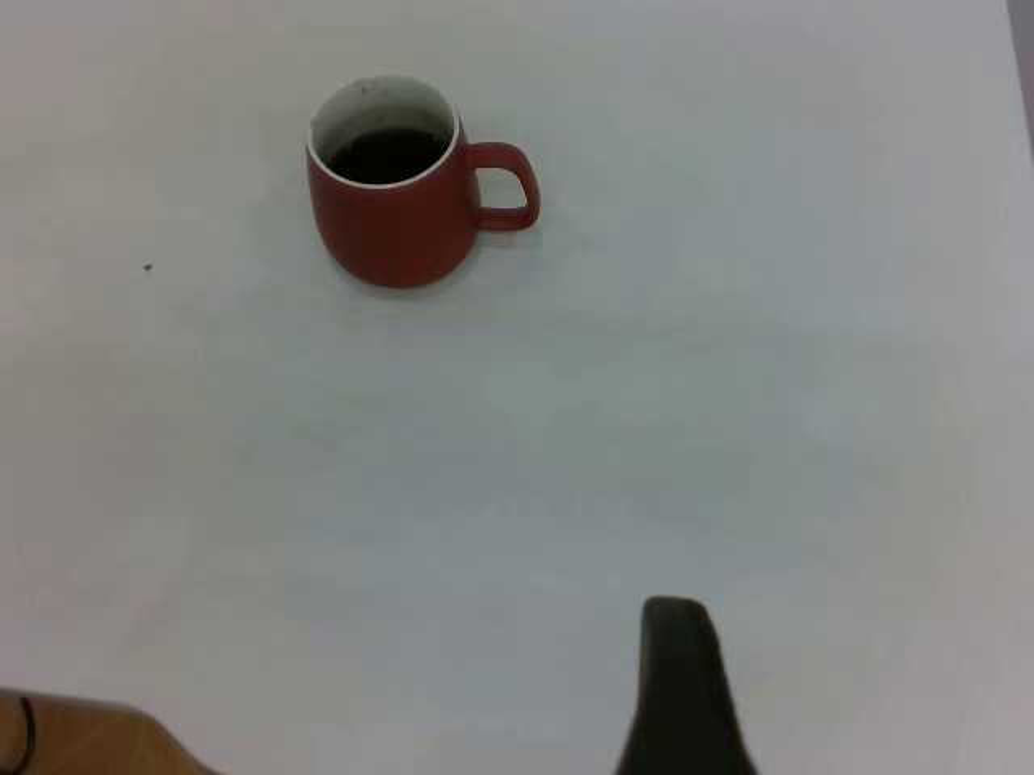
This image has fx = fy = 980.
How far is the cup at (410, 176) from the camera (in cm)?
52.9
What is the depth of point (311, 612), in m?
0.484
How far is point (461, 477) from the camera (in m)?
0.518
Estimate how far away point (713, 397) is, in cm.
54.0
